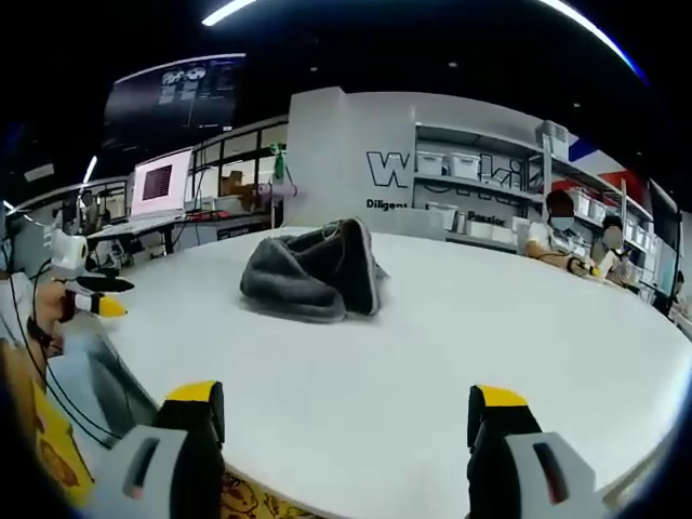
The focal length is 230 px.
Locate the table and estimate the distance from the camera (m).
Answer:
(454, 335), 0.273 m

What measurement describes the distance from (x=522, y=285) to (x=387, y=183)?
245.7 centimetres

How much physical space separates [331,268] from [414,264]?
360 mm

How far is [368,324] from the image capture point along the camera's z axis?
11.75 inches

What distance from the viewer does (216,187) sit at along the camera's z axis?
3.878 m

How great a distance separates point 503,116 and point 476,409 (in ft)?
11.266

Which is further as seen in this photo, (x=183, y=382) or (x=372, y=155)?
(x=372, y=155)

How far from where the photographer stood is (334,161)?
2.642 m

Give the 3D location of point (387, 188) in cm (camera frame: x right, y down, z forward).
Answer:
(49.9, -112.6, 264.4)

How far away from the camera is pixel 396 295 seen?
15.63 inches

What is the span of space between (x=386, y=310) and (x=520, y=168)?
3.073m

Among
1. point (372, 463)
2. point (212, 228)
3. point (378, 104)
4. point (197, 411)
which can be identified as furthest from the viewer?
point (378, 104)

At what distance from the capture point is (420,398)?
0.571 ft

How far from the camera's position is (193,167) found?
3.904 meters

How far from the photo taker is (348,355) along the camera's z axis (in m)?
0.234

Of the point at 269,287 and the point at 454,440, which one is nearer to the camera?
the point at 454,440

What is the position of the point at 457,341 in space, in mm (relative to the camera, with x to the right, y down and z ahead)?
(141, 79, 260)

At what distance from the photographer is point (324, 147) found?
2.597 meters
